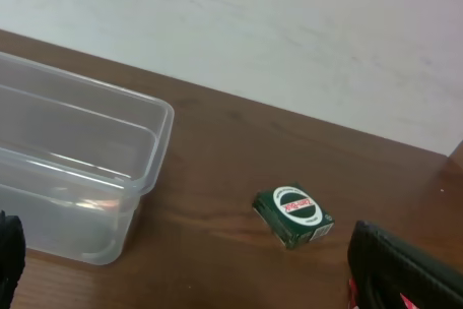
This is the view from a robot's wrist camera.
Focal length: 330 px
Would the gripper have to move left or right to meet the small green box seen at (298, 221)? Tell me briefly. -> Right, as far as I can tell.
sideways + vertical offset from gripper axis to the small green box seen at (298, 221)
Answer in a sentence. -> The gripper should go 11.3cm to the right and 15.8cm down.
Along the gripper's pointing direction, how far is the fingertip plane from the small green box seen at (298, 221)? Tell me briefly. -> 19.3cm.
